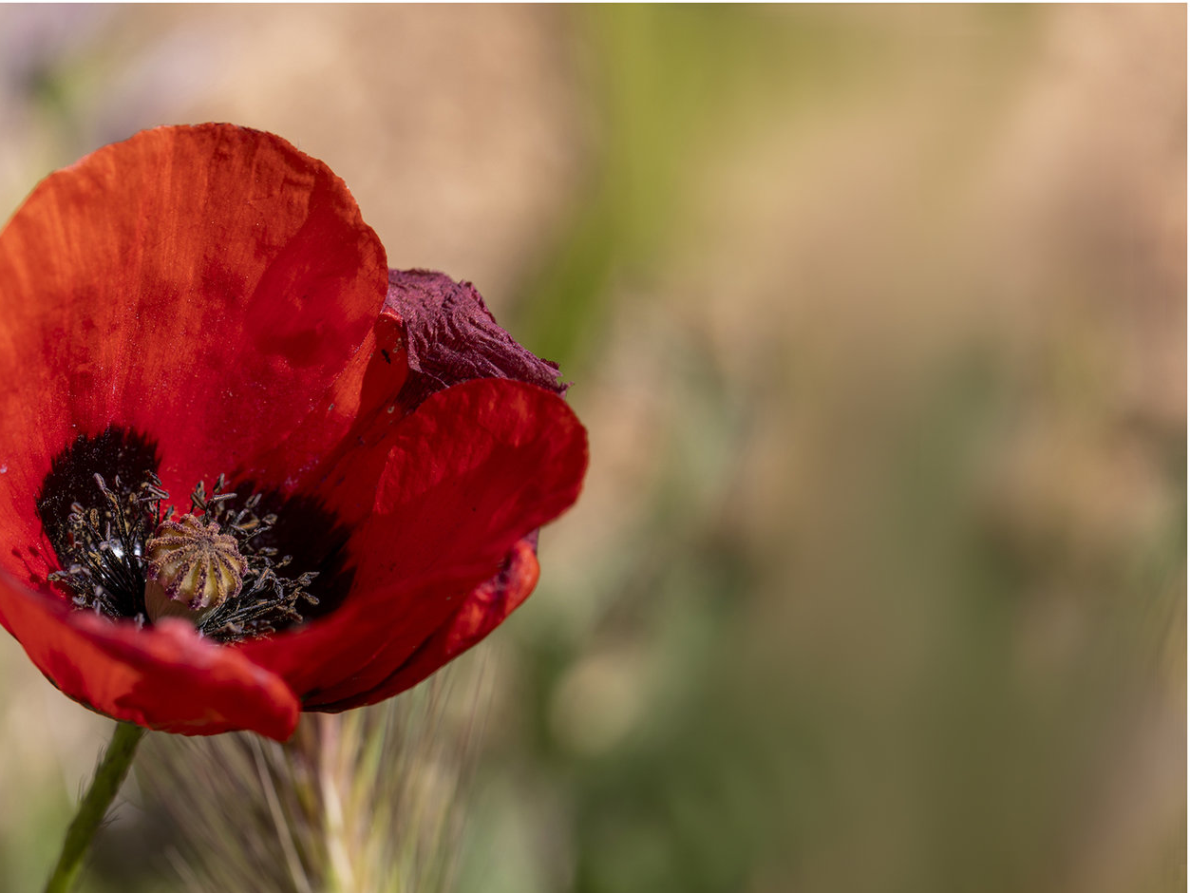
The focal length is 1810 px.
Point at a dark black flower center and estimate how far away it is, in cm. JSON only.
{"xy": [187, 549], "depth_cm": 13.2}
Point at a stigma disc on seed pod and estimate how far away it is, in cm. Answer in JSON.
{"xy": [191, 567], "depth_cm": 13.1}
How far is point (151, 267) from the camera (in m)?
0.125
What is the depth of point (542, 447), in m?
0.118
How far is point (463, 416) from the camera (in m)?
0.124
